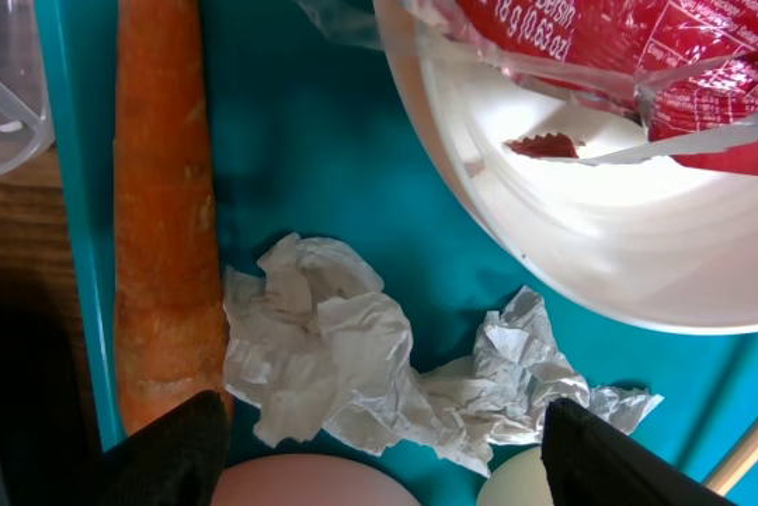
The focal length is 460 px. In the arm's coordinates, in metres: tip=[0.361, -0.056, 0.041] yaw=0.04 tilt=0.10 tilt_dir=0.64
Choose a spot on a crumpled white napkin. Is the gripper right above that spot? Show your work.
Crumpled white napkin: at (358, 367)
Spot straight below the gripper: (375, 342)
Offset right in the image ~ -0.004 m
Offset up in the image ~ -0.006 m
Image right, in the arm's axes = (cos(yaw), sin(yaw)) = (cos(0.04), sin(0.04)) = (0.999, 0.040)
Image up, in the arm's axes = (-sin(yaw), cos(yaw)) = (-0.040, 0.999)
Move = offset right * image right + offset up * image up = -0.004 * (0.999, 0.040) + (-0.006) * (-0.040, 0.999) = (-0.004, -0.006) m
Goal = tip + move = (0.361, -0.056) + (-0.004, -0.006) = (0.357, -0.062) m
Distance to move = sqrt((-0.004)**2 + (-0.006)**2) = 0.007 m
Lined up (within 0.02 m)? 0.007 < 0.02, so yes
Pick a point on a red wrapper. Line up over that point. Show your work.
Red wrapper: at (637, 56)
Spot straight below the gripper: (375, 342)
Offset right in the image ~ 0.049 m
Offset up in the image ~ 0.070 m
Image right, in the arm's axes = (cos(yaw), sin(yaw)) = (cos(0.04), sin(0.04)) = (0.999, 0.040)
Image up, in the arm's axes = (-sin(yaw), cos(yaw)) = (-0.040, 0.999)
Move = offset right * image right + offset up * image up = 0.049 * (0.999, 0.040) + 0.070 * (-0.040, 0.999) = (0.046, 0.072) m
Goal = tip + move = (0.361, -0.056) + (0.046, 0.072) = (0.407, 0.016) m
Distance to move = sqrt(0.046**2 + 0.072**2) = 0.085 m
Lined up before moving (within 0.02 m)? 0.085 >= 0.02, so no
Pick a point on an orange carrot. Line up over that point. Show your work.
Orange carrot: at (162, 211)
Spot straight below the gripper: (375, 342)
Offset right in the image ~ -0.047 m
Offset up in the image ~ 0.038 m
Image right, in the arm's axes = (cos(yaw), sin(yaw)) = (cos(0.04), sin(0.04)) = (0.999, 0.040)
Image up, in the arm's axes = (-sin(yaw), cos(yaw)) = (-0.040, 0.999)
Move = offset right * image right + offset up * image up = -0.047 * (0.999, 0.040) + 0.038 * (-0.040, 0.999) = (-0.048, 0.036) m
Goal = tip + move = (0.361, -0.056) + (-0.048, 0.036) = (0.313, -0.020) m
Distance to move = sqrt((-0.048)**2 + 0.036**2) = 0.060 m
Lined up before moving (within 0.02 m)? 0.060 >= 0.02, so no
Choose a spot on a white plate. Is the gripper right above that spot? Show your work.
White plate: at (611, 224)
Spot straight below the gripper: (375, 342)
Offset right in the image ~ 0.065 m
Offset up in the image ~ 0.028 m
Image right, in the arm's axes = (cos(yaw), sin(yaw)) = (cos(0.04), sin(0.04)) = (0.999, 0.040)
Image up, in the arm's axes = (-sin(yaw), cos(yaw)) = (-0.040, 0.999)
Move = offset right * image right + offset up * image up = 0.065 * (0.999, 0.040) + 0.028 * (-0.040, 0.999) = (0.064, 0.031) m
Goal = tip + move = (0.361, -0.056) + (0.064, 0.031) = (0.425, -0.025) m
Distance to move = sqrt(0.064**2 + 0.031**2) = 0.071 m
Lined up (within 0.02 m)? 0.071 >= 0.02, so no
